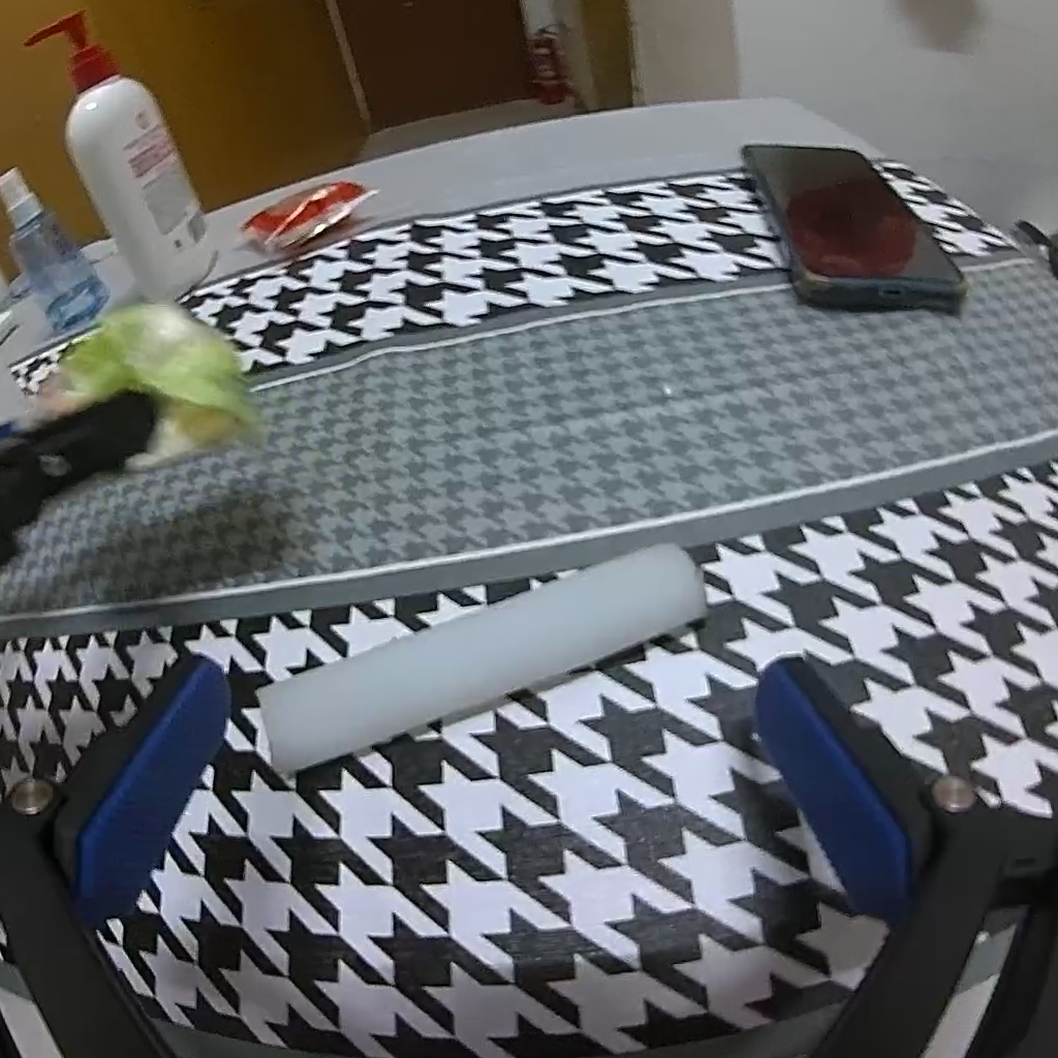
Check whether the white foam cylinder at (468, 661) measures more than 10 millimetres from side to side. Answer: yes
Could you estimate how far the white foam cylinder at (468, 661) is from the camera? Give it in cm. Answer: 13.7 centimetres
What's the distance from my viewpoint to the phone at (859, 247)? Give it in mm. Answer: 220 millimetres
